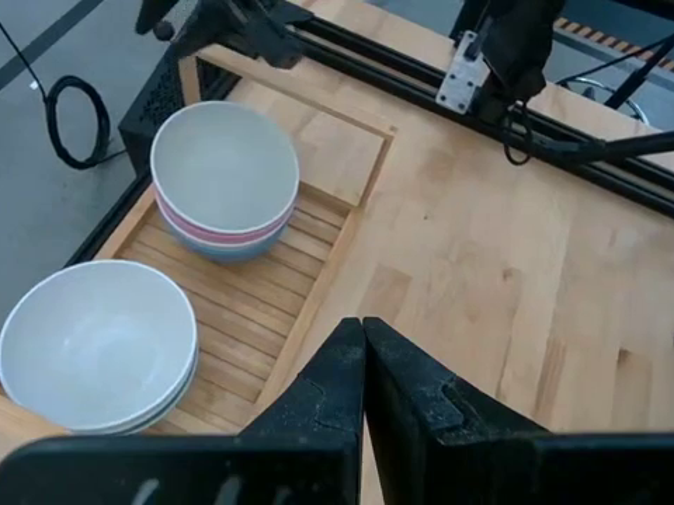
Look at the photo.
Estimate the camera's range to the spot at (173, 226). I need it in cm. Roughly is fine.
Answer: 45 centimeters
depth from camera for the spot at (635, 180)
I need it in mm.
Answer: 721 millimeters
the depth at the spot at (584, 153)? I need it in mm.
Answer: 689 millimeters
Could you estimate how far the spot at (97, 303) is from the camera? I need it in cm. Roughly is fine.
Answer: 41 centimeters
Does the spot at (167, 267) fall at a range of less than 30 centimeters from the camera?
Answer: No
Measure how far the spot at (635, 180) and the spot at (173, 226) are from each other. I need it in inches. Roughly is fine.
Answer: 27 inches
